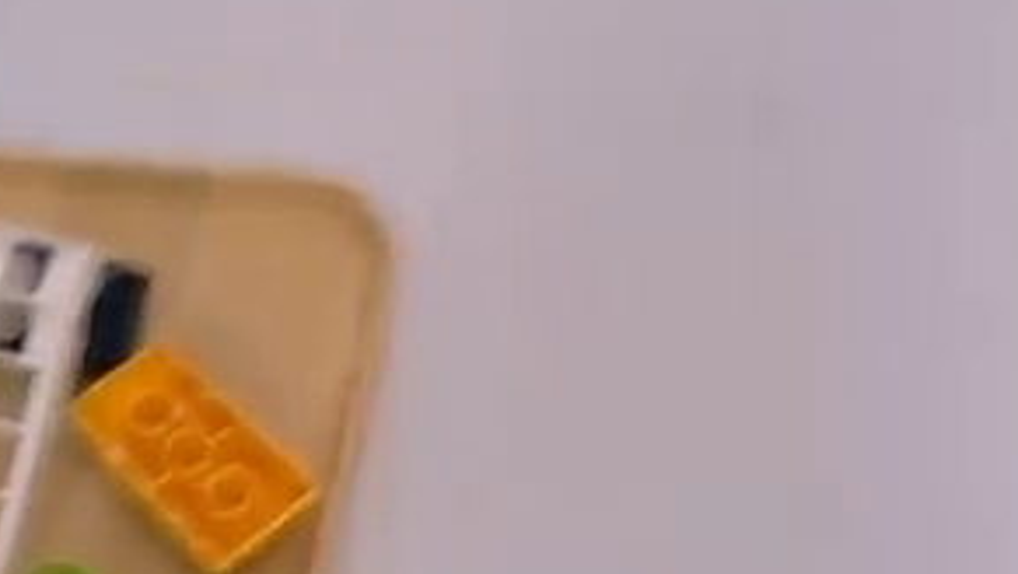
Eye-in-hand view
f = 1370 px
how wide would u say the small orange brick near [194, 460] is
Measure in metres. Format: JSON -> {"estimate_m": 0.034}
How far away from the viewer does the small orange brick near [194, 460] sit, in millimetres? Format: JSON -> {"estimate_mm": 338}
